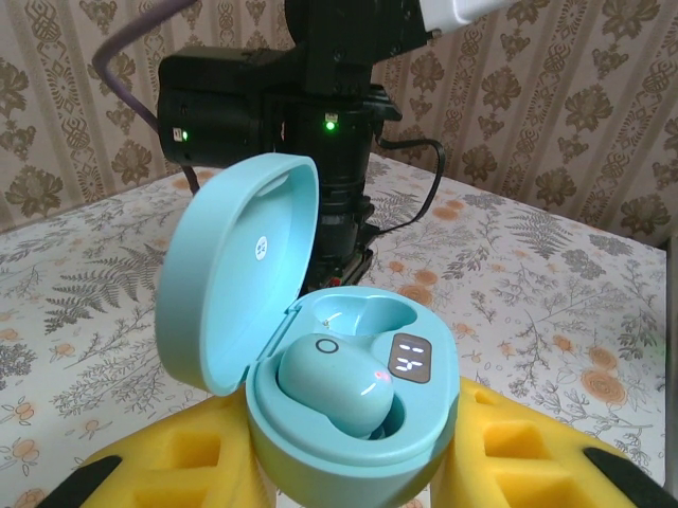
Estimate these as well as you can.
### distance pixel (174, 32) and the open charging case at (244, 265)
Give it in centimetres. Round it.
around 68 centimetres

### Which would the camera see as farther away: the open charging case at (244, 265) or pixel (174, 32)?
pixel (174, 32)

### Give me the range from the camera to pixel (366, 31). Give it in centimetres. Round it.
around 20 centimetres

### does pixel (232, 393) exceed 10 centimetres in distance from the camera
nope

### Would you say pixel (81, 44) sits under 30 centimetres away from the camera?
nope

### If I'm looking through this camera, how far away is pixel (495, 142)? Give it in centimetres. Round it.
around 75 centimetres

